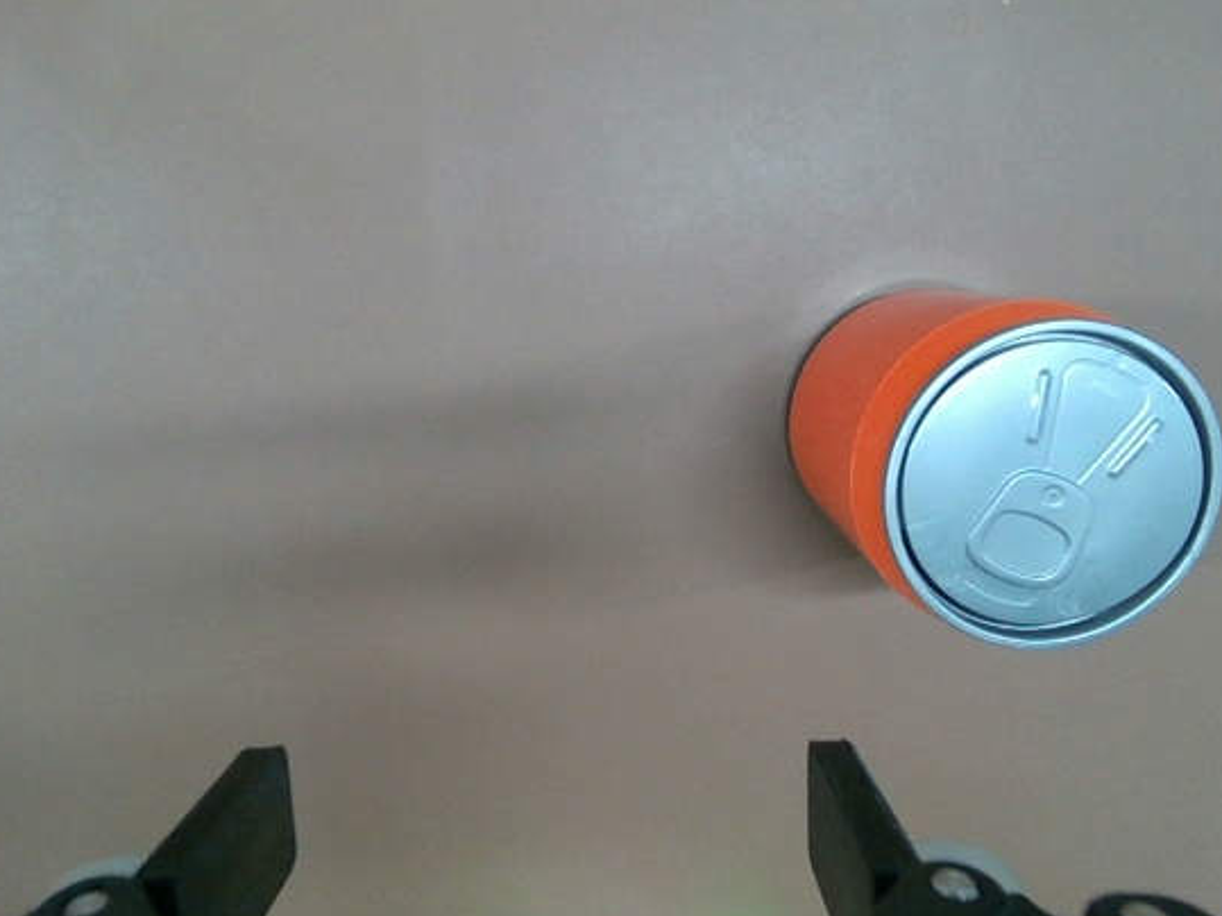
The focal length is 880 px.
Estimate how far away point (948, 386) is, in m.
0.418
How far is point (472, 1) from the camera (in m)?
0.574
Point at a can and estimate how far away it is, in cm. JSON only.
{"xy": [1014, 454], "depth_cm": 42.3}
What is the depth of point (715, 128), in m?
0.587
